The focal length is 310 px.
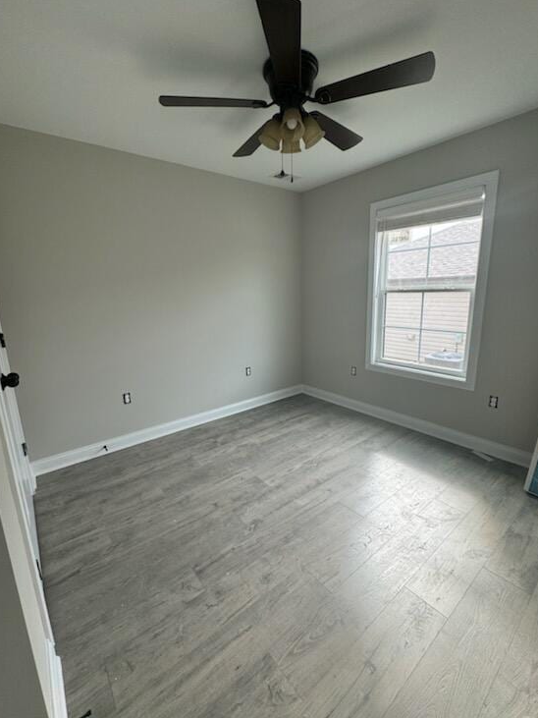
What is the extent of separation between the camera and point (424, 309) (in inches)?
119

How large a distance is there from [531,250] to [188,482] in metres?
3.12

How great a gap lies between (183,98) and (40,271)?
5.74 feet

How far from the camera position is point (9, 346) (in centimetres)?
231

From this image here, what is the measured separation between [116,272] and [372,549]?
2833 mm

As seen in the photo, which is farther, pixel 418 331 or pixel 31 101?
pixel 418 331

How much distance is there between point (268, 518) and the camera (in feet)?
6.55

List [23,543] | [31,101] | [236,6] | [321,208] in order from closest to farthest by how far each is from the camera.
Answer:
[23,543], [236,6], [31,101], [321,208]

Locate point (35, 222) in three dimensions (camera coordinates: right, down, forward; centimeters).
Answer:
(-177, -104, 233)

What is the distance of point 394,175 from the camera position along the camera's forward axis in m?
3.00

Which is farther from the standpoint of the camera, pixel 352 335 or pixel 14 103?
pixel 352 335

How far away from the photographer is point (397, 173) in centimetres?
297

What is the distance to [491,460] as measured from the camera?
260cm

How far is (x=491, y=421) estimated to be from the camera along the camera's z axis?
8.74 feet

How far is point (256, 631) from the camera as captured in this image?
1.34 meters

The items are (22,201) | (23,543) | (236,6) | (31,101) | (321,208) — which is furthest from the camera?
(321,208)

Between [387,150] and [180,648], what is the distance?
367cm

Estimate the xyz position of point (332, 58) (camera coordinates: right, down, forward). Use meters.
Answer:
(0.33, -1.59, 1.63)

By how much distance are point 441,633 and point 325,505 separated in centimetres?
87

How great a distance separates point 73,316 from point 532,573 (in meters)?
3.44

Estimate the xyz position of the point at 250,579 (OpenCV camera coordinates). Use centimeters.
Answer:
(-9, 112, 157)

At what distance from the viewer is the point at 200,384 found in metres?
3.40

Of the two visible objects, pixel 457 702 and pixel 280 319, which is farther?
pixel 280 319
